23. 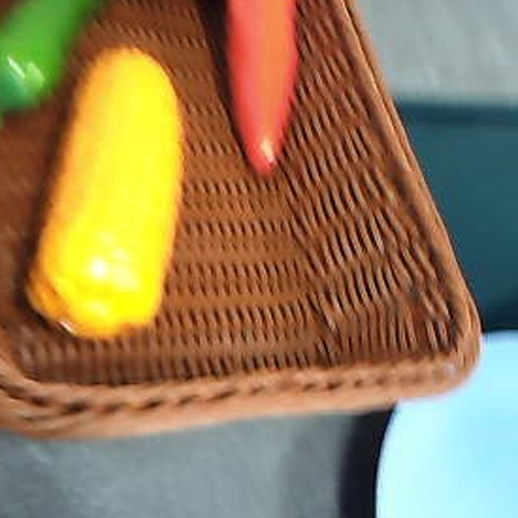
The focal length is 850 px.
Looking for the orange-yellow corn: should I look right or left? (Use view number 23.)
left
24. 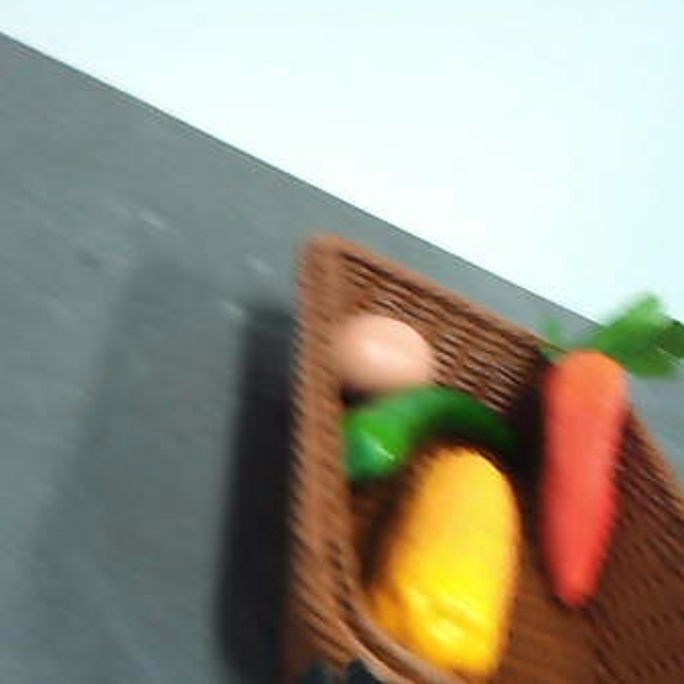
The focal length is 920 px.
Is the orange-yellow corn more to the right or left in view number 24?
right
